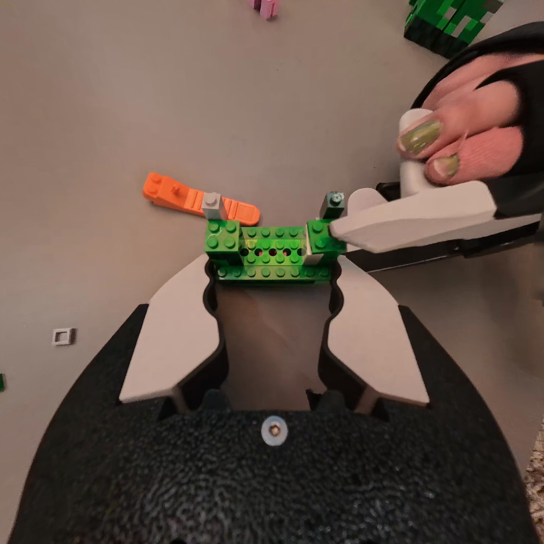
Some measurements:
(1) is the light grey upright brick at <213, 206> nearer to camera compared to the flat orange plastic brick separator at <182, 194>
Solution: yes
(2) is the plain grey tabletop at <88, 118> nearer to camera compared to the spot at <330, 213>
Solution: no
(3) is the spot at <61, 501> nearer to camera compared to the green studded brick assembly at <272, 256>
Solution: yes
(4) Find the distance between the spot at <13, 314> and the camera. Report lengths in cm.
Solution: 11.7 centimeters
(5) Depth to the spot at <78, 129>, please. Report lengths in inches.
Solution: 5.9 inches
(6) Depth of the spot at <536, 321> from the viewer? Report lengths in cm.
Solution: 18.7 centimeters
